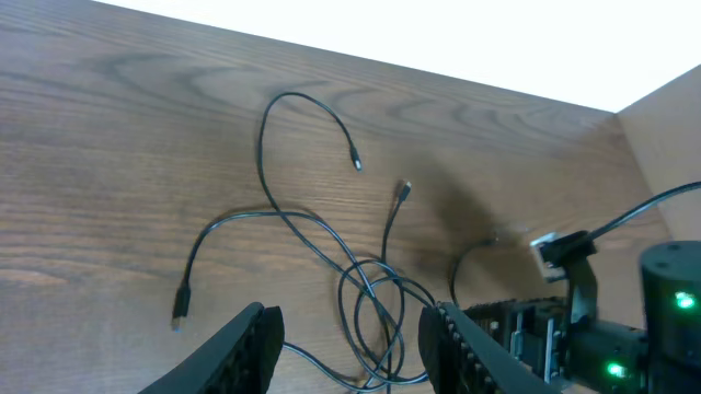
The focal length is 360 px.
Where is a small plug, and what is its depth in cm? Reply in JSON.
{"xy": [181, 304], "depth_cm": 35.4}
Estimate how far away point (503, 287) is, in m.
0.54
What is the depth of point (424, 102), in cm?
62.1
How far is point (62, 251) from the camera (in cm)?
33.3
